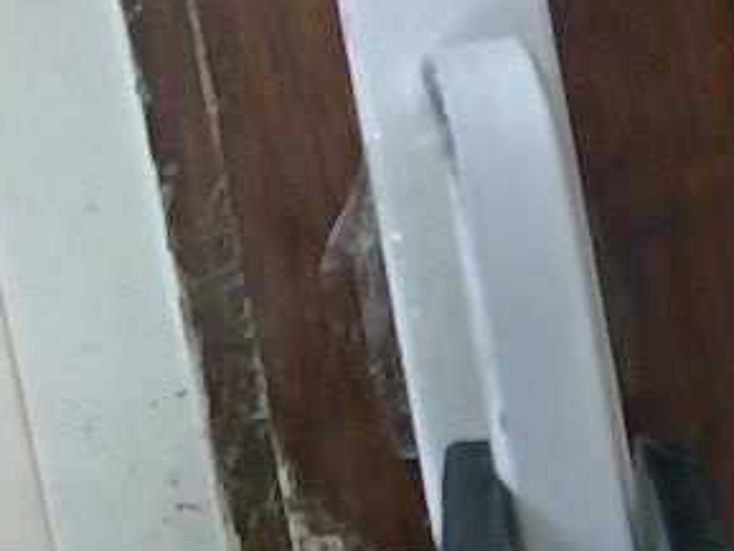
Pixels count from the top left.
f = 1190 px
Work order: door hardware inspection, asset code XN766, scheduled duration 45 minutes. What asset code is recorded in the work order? The asset code recorded in the work order is XN766.
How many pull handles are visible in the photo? There is one pull handle visible.
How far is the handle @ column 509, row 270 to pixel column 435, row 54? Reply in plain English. ~2.9 cm
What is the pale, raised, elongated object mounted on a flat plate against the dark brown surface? A door handle
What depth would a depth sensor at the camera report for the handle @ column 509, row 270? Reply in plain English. 14.1 cm, roughly.
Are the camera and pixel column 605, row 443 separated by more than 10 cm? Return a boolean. true
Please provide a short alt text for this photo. Close-up of a worn brown door and its fittings
